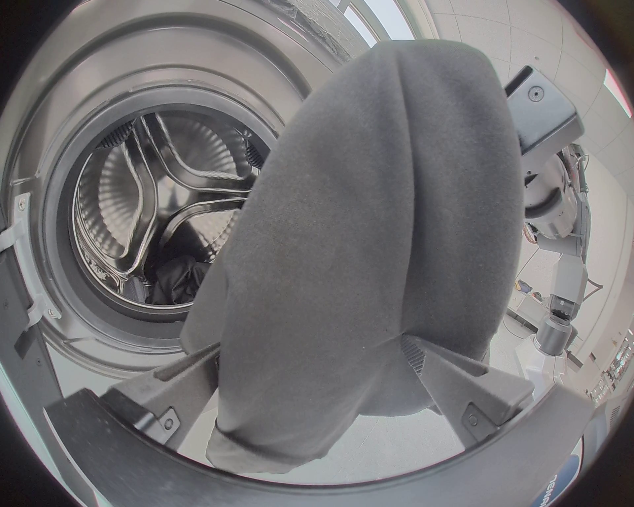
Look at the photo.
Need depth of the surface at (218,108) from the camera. It's about 0.114 m away.
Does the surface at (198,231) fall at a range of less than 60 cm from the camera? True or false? true
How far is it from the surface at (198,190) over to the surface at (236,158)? The distance is about 0.140 m.
